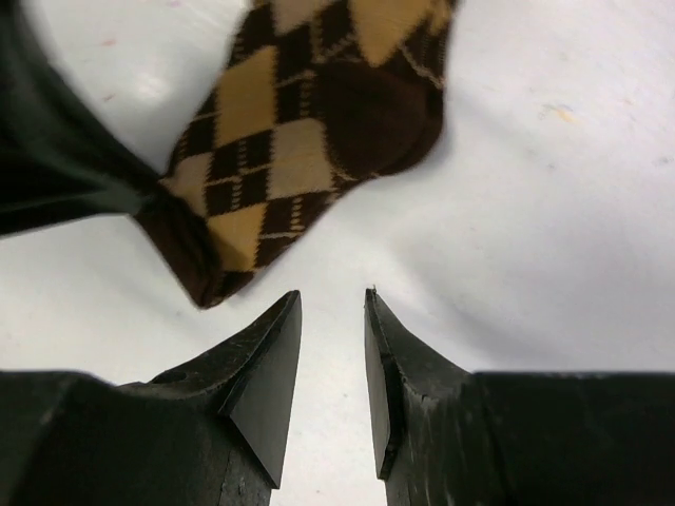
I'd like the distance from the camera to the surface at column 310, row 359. approximately 232 mm
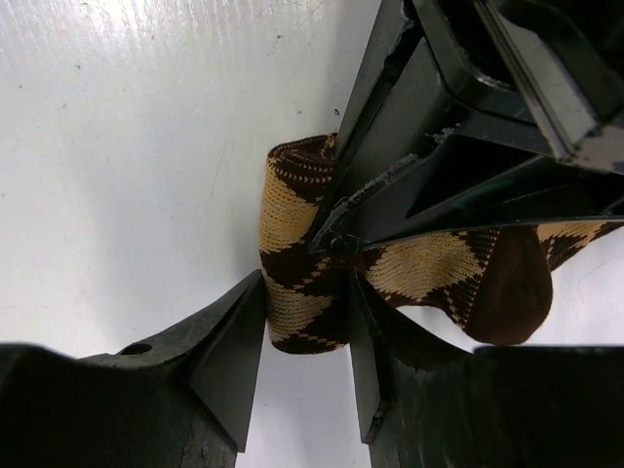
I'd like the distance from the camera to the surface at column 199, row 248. approximately 146 mm
